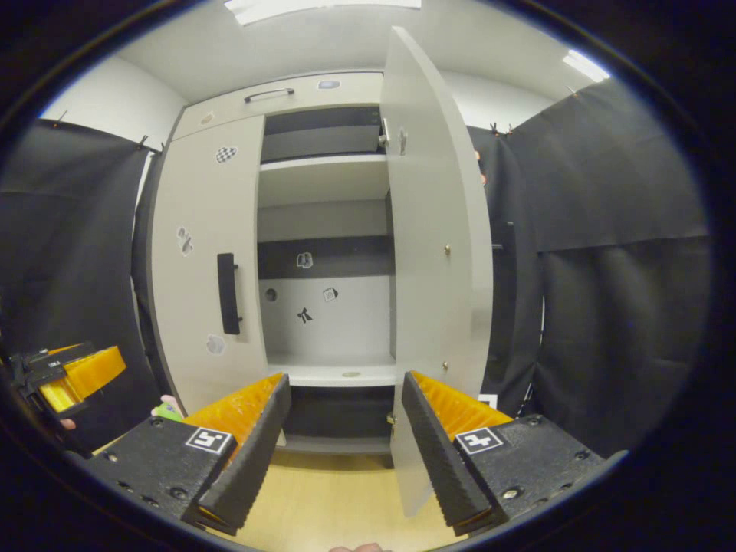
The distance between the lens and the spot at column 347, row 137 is 52.3 centimeters.
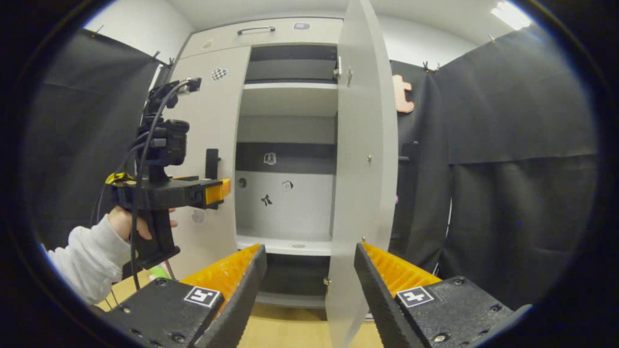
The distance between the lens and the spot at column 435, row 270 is 92.7 centimeters.
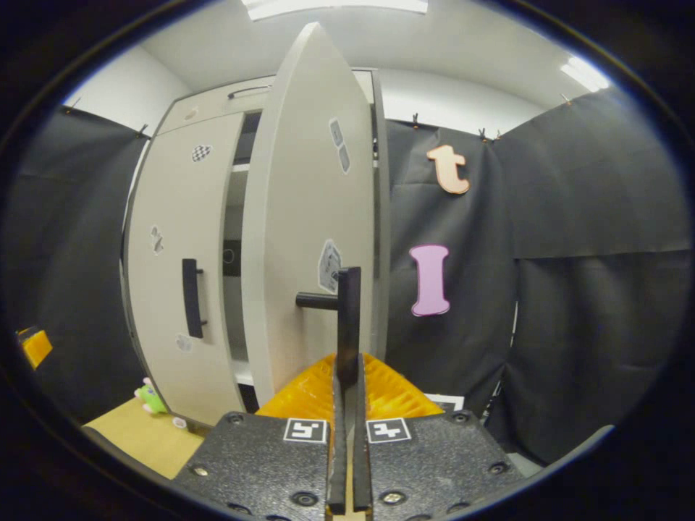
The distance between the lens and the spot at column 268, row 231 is 10.9 centimeters.
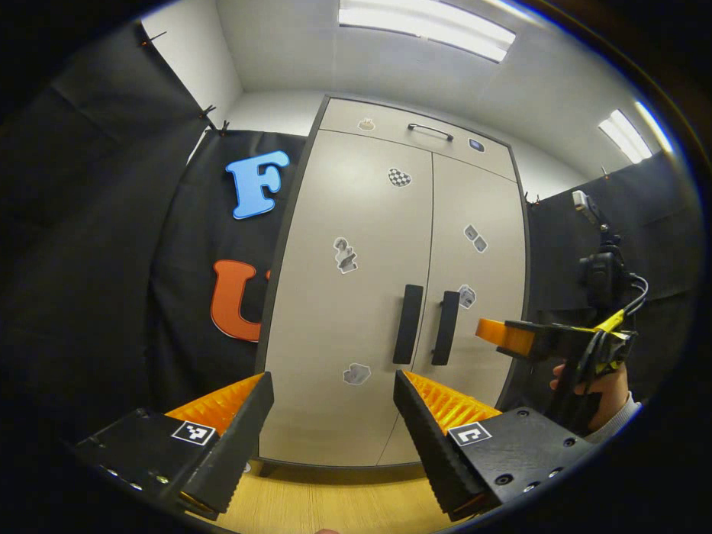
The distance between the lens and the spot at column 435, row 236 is 41.7 centimeters.
